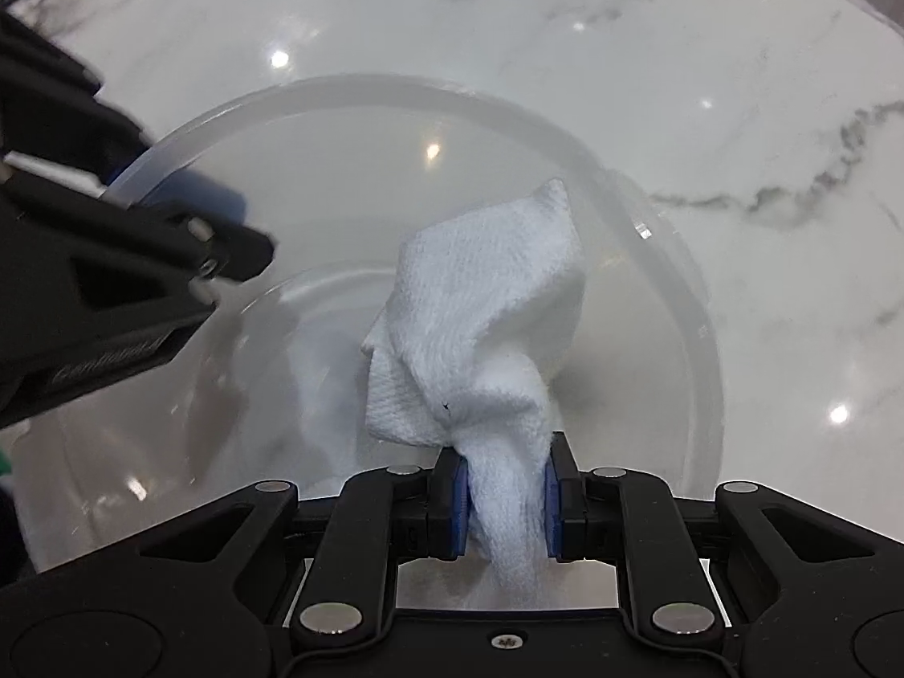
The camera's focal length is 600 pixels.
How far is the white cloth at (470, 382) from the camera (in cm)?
12.6
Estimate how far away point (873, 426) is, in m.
0.222
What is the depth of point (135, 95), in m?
0.218
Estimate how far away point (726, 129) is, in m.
0.274
